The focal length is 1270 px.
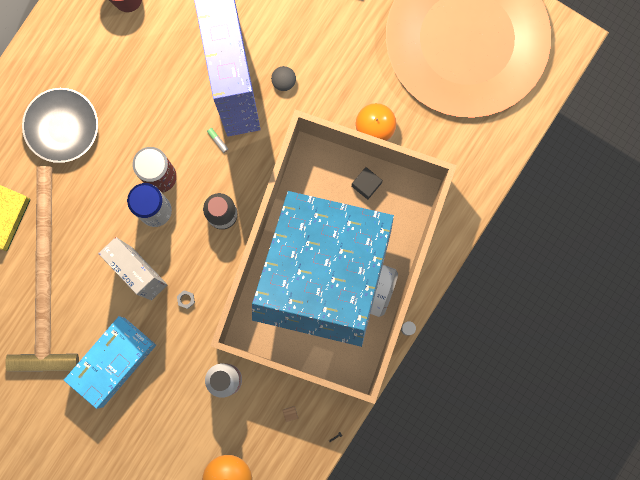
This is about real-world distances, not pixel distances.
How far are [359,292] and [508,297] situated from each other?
1104mm

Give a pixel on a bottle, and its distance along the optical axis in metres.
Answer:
[223, 380], 1.874 metres

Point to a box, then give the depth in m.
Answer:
(323, 268), 1.877 m

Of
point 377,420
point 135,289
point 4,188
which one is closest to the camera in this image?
point 135,289

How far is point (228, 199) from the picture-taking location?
1.955 m

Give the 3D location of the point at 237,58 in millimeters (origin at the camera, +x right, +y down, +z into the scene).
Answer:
(-114, -252, 1758)

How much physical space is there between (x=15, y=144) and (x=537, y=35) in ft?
2.821

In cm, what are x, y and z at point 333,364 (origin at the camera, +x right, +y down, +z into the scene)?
(2.1, 19.7, 200.6)

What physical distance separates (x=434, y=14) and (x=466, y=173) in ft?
0.869

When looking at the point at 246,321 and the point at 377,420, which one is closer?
the point at 246,321

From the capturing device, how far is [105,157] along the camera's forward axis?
203.9 centimetres

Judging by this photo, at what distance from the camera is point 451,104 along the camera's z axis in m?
2.035

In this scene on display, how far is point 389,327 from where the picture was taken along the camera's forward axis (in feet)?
6.601

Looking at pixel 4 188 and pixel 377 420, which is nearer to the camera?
pixel 4 188

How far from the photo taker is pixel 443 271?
6.640 feet

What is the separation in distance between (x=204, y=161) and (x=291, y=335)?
31.3 centimetres

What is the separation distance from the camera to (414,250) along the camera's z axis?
2.024 metres

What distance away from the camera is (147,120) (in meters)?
2.045

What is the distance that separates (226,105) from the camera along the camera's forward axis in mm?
1810
